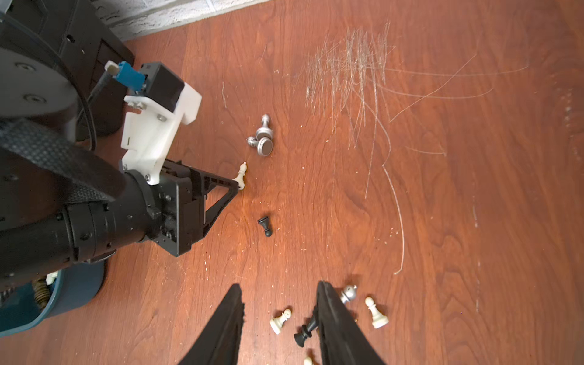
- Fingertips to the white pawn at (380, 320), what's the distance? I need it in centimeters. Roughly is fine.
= 16
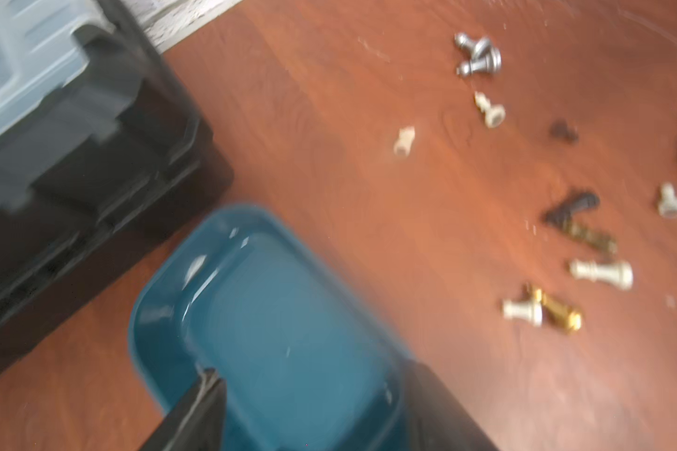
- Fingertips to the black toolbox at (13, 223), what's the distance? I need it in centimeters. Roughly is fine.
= 24
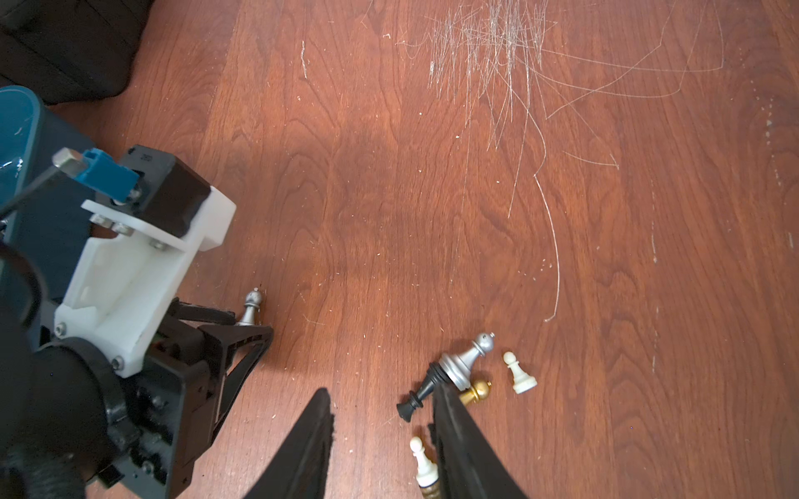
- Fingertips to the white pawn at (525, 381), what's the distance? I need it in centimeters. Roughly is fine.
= 13
